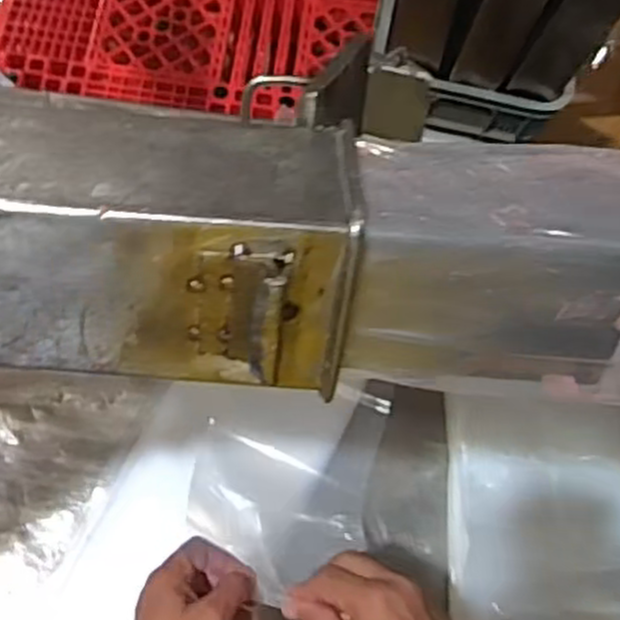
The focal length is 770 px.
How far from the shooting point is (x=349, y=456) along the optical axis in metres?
0.816

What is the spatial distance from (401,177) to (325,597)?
32.9 centimetres

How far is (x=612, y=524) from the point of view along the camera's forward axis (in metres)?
0.805

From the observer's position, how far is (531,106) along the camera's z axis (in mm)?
1423

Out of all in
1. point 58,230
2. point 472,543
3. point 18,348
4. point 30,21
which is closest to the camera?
point 58,230

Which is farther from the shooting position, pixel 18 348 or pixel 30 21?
pixel 30 21

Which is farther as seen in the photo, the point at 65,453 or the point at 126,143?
the point at 65,453

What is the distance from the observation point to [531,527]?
0.794 metres

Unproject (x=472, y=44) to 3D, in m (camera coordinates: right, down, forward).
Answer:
(0.256, -0.432, 1.311)

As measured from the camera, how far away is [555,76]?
4.456 feet

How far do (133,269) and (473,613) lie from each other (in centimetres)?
59.7

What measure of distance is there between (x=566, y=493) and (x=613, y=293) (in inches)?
20.71

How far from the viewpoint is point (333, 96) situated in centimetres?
44.9

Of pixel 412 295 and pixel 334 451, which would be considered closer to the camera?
pixel 412 295

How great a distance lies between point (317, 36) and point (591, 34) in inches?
24.95

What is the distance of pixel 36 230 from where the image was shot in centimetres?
30.4

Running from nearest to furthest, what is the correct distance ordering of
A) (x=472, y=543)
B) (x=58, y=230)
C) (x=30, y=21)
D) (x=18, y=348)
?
(x=58, y=230)
(x=18, y=348)
(x=472, y=543)
(x=30, y=21)

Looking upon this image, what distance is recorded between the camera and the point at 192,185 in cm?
31.7

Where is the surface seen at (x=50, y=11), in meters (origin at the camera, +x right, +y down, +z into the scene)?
(-0.573, -0.653, 1.640)

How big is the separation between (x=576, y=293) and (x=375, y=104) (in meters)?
0.247

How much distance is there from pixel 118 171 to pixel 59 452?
562mm

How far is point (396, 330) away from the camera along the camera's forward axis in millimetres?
337

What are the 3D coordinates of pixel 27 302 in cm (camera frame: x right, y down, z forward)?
(-12.5, -0.4, 32.6)
